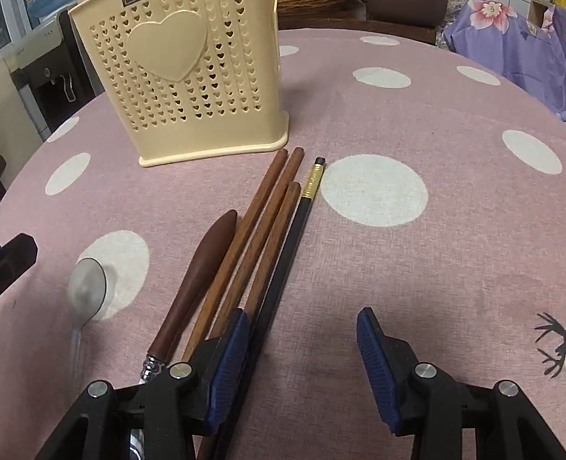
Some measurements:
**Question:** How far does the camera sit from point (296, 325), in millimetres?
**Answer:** It's about 131 mm away.

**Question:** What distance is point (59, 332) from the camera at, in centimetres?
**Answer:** 13.9 cm from the camera.

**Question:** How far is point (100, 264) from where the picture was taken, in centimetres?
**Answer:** The depth is 17.0 cm.

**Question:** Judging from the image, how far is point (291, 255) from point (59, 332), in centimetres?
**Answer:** The distance is about 16.0 cm.

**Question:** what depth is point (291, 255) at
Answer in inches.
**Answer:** 6.0 in, roughly.

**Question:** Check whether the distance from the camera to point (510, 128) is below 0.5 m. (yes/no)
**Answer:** Yes.

